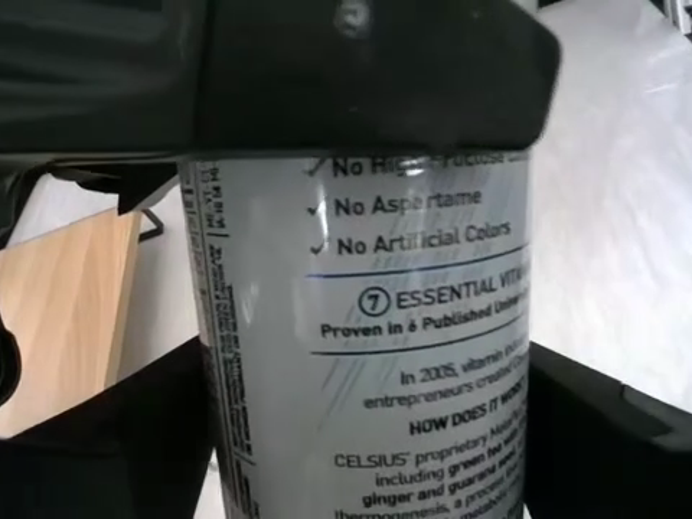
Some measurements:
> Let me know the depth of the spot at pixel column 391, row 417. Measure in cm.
Maybe 6.3 centimeters.
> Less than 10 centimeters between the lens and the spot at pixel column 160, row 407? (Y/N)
Y
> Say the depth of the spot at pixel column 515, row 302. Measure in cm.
Close to 7.0 centimeters.
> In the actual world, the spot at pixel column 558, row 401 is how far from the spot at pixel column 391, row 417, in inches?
Close to 1.2 inches.
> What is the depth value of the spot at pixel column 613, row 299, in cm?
It's about 29.7 centimeters away.
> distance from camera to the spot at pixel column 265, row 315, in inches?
The camera is 2.4 inches from the spot at pixel column 265, row 315.
